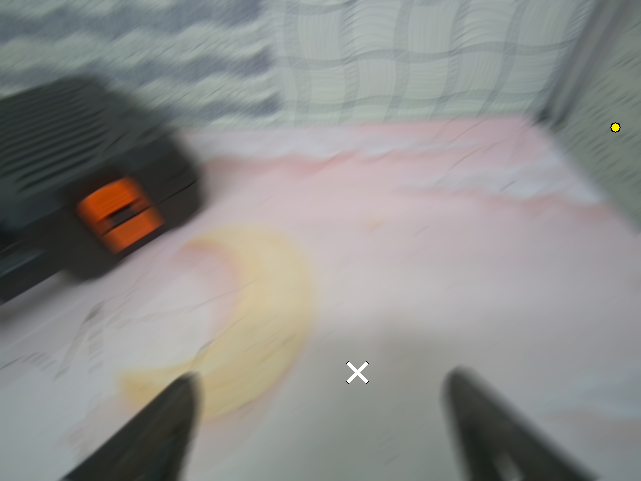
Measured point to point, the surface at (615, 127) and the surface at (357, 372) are 16 in apart.
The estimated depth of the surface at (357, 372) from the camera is 7 in.
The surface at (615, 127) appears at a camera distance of 13 in.
